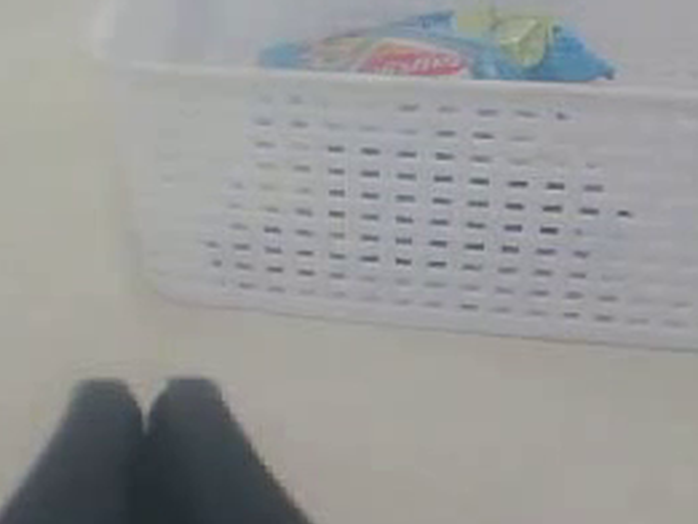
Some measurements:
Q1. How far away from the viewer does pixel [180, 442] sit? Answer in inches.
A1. approx. 4.0 inches

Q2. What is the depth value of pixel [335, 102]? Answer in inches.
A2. approx. 13.8 inches

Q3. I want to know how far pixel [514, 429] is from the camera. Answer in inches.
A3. approx. 14.9 inches

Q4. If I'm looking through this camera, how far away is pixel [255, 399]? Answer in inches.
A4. approx. 15.1 inches

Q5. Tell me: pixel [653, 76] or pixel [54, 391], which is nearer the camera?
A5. pixel [54, 391]

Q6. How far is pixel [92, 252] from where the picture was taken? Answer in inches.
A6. approx. 17.0 inches

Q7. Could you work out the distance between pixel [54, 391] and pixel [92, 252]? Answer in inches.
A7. approx. 2.6 inches

